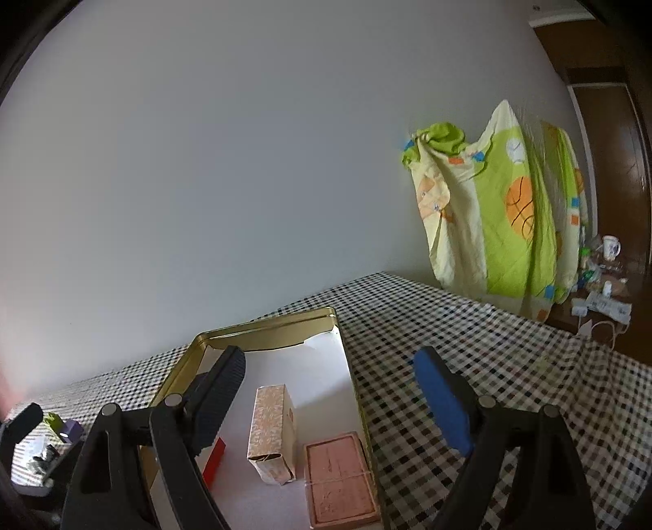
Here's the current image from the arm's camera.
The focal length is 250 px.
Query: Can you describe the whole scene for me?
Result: Black gripper arms reach over a surface covered with a black and white checkered cloth, where a gold-rimmed container holds a few small boxes. Behind it is a plain grey wall, with a bright green and white cloth printed with sports balls on the right. Further back there is a white mug among some clutter and a dark brown door.
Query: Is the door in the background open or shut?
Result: The door looks shut.
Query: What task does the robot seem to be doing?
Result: Sorting small boxes in a tray
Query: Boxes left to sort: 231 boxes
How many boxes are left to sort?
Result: 231 boxes
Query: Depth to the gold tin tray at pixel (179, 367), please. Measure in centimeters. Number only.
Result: 24.2
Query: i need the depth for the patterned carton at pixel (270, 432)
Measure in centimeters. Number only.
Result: 14.3
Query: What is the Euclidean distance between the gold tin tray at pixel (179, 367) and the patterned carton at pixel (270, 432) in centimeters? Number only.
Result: 16.7
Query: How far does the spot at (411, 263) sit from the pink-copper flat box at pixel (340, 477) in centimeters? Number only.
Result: 51.7
